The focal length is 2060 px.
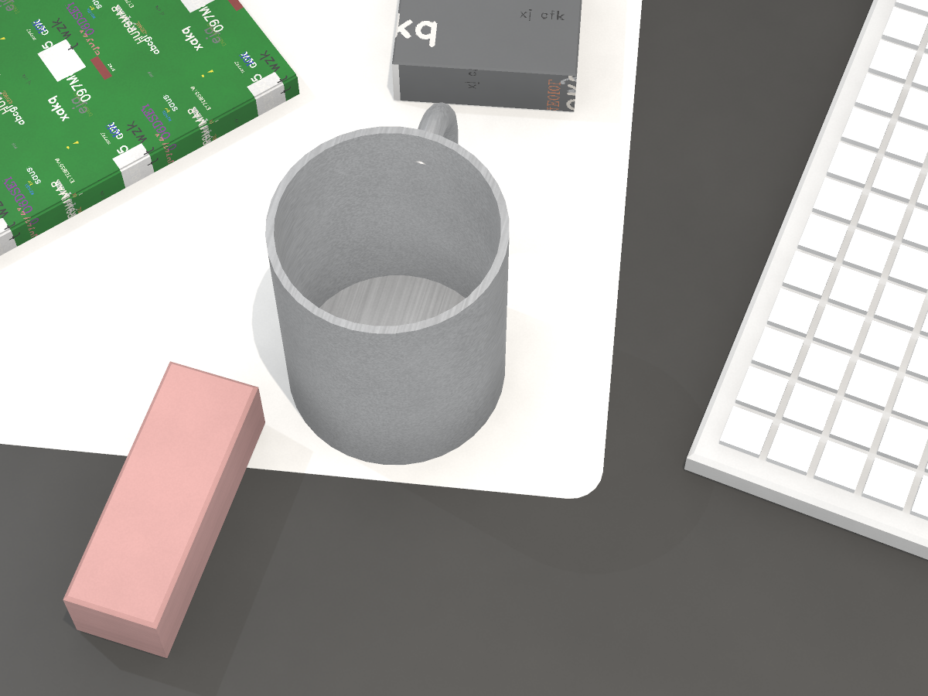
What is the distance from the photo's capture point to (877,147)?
850 millimetres

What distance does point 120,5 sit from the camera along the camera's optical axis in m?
0.89

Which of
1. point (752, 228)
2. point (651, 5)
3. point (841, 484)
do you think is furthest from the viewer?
point (651, 5)

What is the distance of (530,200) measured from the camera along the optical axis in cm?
85.7

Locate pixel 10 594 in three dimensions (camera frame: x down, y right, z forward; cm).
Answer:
(9.3, -17.1, 77.4)

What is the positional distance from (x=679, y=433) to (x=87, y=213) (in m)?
0.26

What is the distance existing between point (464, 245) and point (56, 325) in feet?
0.56

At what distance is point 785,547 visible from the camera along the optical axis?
782 millimetres

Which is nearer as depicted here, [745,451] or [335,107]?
[745,451]

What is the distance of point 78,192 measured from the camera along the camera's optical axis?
0.84 meters

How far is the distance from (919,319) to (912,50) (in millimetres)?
130

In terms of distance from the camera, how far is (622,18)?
0.90m

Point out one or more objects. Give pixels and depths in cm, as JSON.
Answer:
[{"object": "block", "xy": [166, 510], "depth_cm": 75.4}]

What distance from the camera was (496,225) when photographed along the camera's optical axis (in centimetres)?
74.6

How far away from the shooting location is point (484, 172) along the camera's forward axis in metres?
0.74

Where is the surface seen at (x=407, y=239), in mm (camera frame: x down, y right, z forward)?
(-43, -22, 811)

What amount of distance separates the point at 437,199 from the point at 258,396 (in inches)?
3.98

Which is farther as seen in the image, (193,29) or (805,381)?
(193,29)
